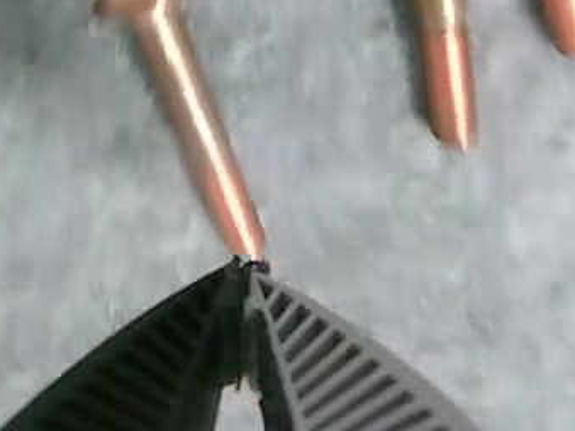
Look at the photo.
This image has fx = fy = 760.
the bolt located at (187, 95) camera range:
15 centimetres
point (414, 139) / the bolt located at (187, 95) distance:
5 centimetres
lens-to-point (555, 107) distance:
16 centimetres
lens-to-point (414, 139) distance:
16 centimetres
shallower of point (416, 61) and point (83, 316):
Point (416, 61)
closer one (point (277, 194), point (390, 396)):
Point (390, 396)
